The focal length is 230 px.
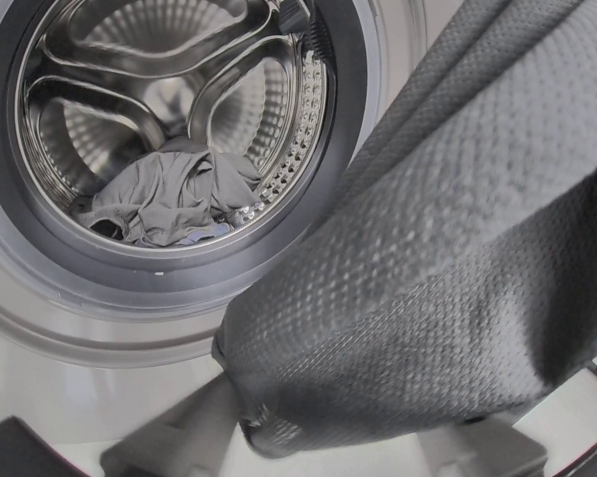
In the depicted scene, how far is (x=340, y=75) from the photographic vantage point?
188mm

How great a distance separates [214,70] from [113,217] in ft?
0.939

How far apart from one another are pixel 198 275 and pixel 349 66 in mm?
244

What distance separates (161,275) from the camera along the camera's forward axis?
7.96 inches

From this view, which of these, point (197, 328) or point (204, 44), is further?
point (204, 44)

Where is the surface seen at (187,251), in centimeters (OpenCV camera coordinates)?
(-12.3, 1.5, 24.0)

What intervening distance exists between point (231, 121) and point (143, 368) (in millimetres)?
398

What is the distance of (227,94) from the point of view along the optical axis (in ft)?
1.157

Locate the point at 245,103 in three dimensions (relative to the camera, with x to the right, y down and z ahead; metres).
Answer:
(-0.103, -0.255, 0.386)

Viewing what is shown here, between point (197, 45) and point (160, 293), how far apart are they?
0.379 meters

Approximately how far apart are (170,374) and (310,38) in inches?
14.84

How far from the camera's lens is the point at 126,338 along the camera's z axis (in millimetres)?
162

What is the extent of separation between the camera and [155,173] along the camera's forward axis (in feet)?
0.792

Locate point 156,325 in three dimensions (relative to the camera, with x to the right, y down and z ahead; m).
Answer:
(-0.127, 0.076, 0.176)

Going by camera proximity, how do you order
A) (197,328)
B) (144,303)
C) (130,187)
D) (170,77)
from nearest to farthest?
1. (144,303)
2. (197,328)
3. (130,187)
4. (170,77)

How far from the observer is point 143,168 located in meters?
0.240

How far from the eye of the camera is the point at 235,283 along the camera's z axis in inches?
8.32

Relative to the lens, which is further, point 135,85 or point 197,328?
point 135,85

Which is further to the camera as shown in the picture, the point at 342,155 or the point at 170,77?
the point at 170,77

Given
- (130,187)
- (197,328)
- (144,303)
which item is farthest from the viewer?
(130,187)

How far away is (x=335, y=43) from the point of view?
6.53 inches

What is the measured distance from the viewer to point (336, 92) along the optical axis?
21.1 cm

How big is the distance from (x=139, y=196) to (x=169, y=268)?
101 mm
